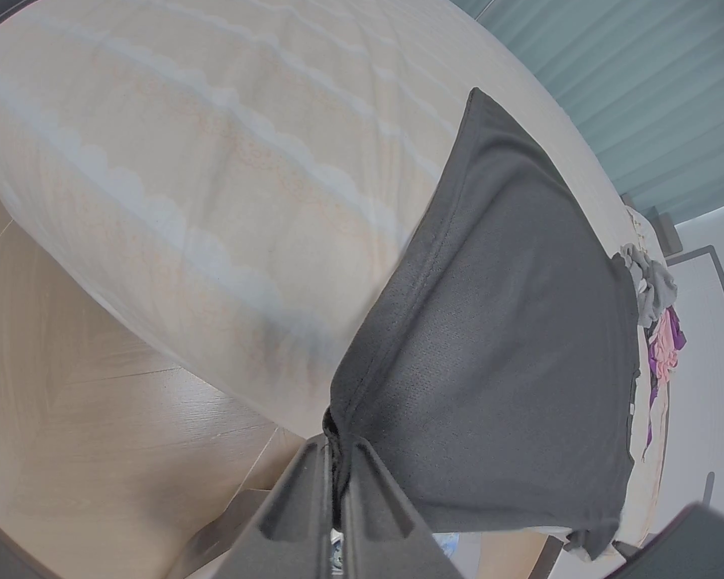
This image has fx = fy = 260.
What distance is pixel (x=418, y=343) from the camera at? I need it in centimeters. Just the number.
13.6
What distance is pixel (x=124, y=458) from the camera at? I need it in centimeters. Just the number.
30.0
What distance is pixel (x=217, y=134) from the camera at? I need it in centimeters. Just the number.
11.4
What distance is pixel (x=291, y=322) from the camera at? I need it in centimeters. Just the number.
11.3
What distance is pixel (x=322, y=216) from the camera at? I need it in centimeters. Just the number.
13.1
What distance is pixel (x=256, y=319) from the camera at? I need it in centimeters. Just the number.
10.8
